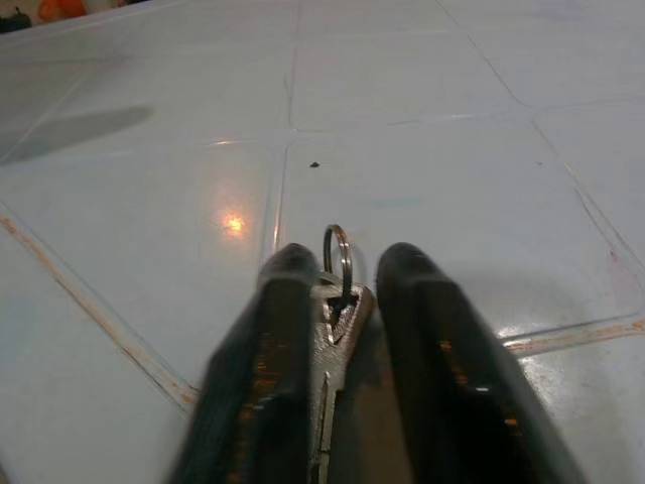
How much more distant than the key at (337, 321) is the surface at (428, 224) (centimetres)? Answer in JSON. Answer: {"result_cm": 3.5}
Identify the one closer to the camera: the surface at (476, 318) or the surface at (105, 200). Answer in JSON. Answer: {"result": "surface at (476, 318)"}
how far away is the surface at (504, 186) from the key at (337, 321)
Use centimetres. Answer in JSON. Answer: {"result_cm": 8.8}
How much distance separates the camera from the surface at (610, 320) (centimetres)? Answer in JSON. Answer: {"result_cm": 10.6}
If you measured straight from the surface at (192, 299) to the surface at (105, 200) with a ruler, what would you get (centimetres)? Answer in JSON. Answer: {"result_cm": 6.4}
What's the spatial distance between the surface at (610, 320) and the surface at (476, 318) (centimetres)? Answer in JSON. Answer: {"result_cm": 6.0}
